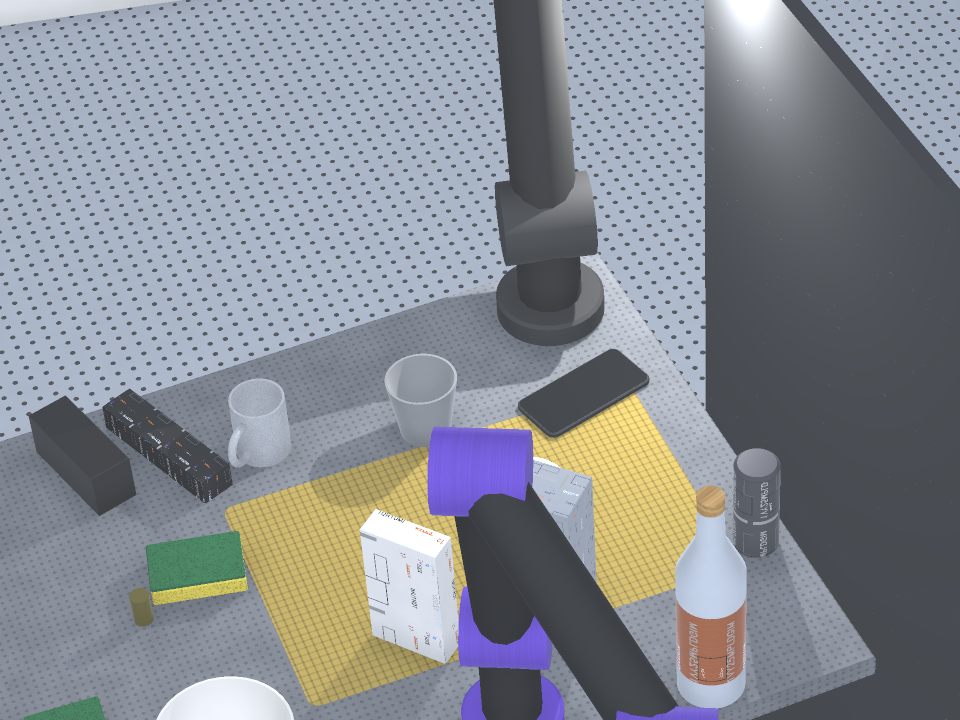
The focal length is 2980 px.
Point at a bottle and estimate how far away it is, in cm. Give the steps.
Location: (710, 610)
Endpoints: (676, 597), (745, 597)
Size in the image = 745 - 676 = 69 px
Actual size ≈ 7.3 cm
Depth = focal length × actual size / size in the image = 2980 × 7.3 / 69 = 315.3 cm
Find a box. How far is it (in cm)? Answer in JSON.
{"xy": [410, 585], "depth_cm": 327.8}
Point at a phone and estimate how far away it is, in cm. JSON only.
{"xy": [583, 393], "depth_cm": 363.1}
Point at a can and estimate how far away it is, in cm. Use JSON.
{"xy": [756, 502], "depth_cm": 336.4}
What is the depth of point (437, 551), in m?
3.226
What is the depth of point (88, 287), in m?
5.197
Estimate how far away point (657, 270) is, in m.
5.147
